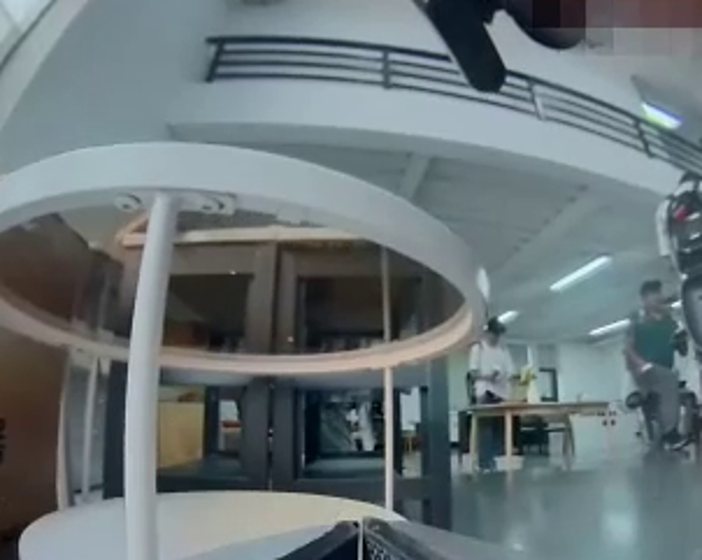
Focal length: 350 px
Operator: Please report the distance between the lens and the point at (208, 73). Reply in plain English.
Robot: Measured from the camera, the point at (208, 73) is 304.4 centimetres away.
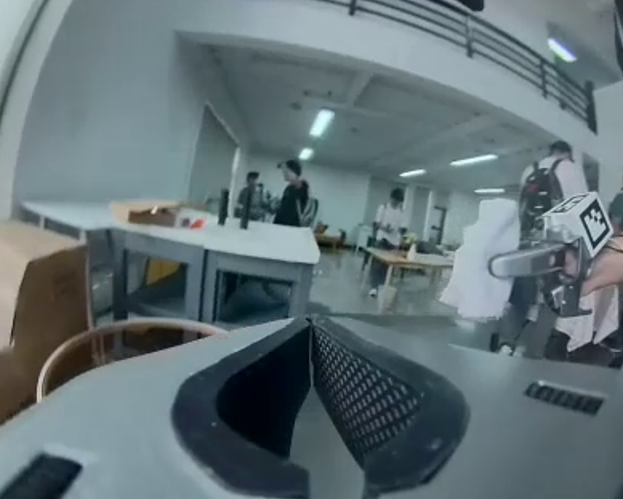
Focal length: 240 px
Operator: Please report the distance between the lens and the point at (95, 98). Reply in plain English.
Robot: Measured from the camera, the point at (95, 98) is 103.3 centimetres away.
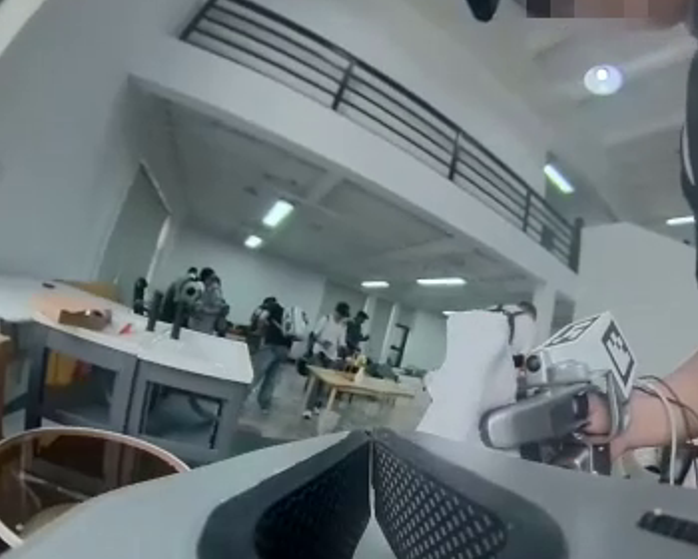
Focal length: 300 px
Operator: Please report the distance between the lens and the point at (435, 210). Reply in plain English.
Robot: Measured from the camera, the point at (435, 210) is 306.3 centimetres away.
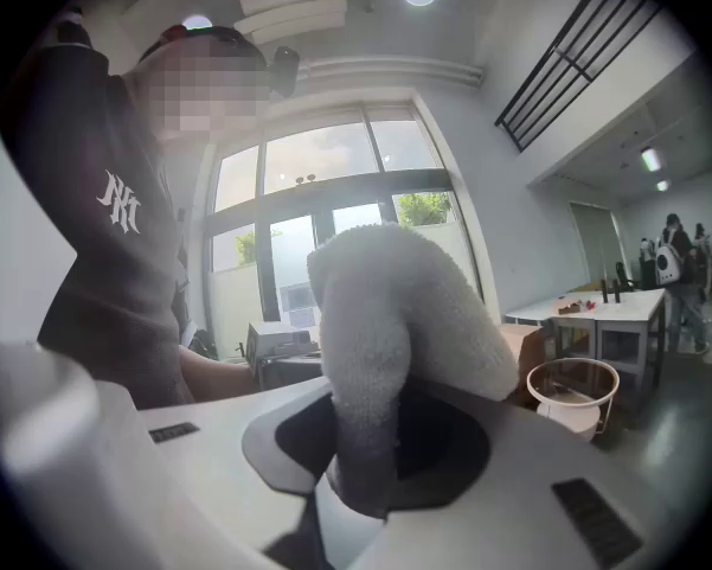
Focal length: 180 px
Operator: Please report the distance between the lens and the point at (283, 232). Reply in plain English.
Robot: Measured from the camera, the point at (283, 232) is 221.0 centimetres away.
